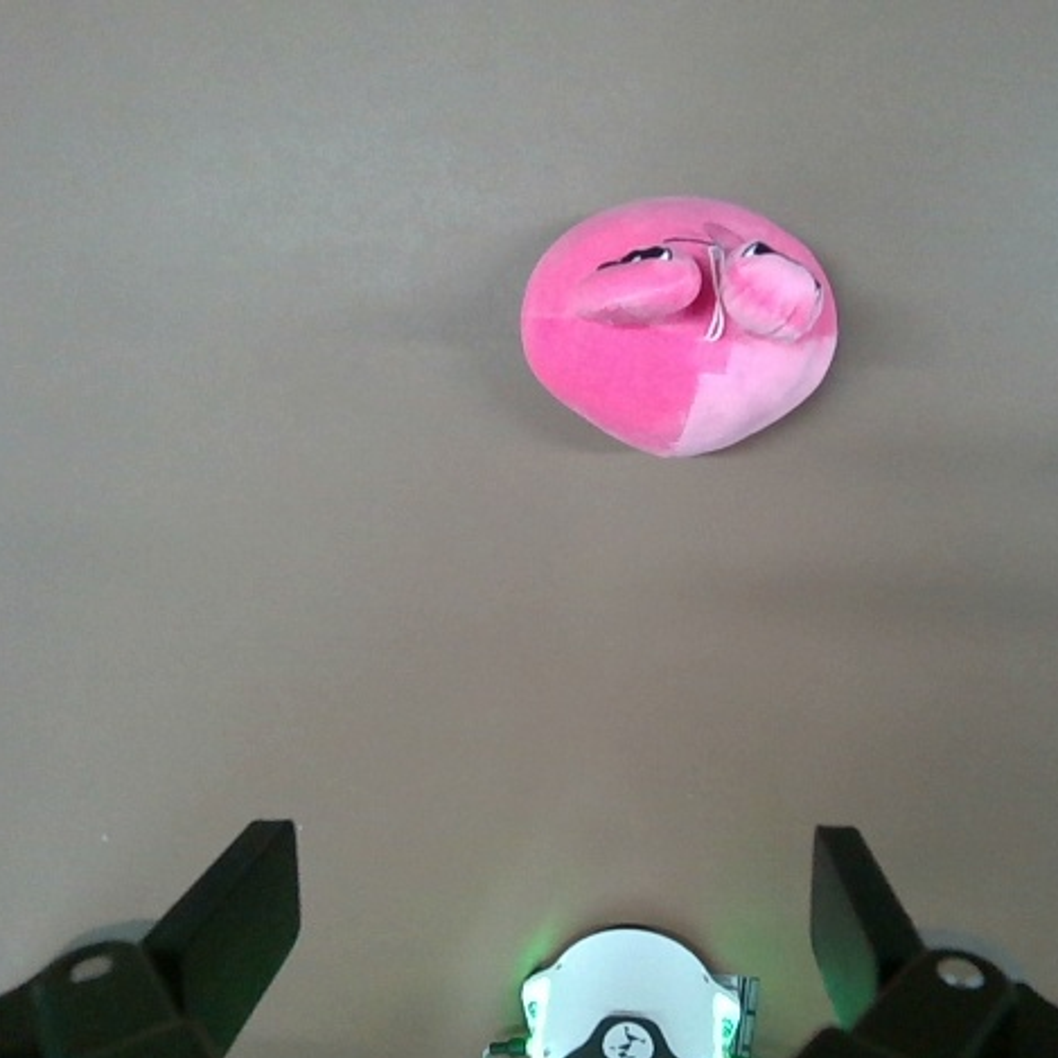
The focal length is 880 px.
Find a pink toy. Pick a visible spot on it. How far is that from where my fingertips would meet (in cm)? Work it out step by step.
Where the fingertips would meet: at (556, 881), depth ~ 16.4 cm
Pink toy: at (677, 353), depth ~ 44.9 cm
Ahead = object depth - fingertip depth = 44.9 - 16.4 = 28.5 cm
Right of the fingertips ~ 4.5 cm
Down from the fingertips ~ -16.4 cm
Distance = sqrt(ahead**2 + right**2 + down**2) = sqrt(28.5**2 + 4.5**2 + (-16.4)**2) = 33.2 cm
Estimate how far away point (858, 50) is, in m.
0.521
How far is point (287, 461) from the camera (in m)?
0.625
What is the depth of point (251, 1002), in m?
0.131
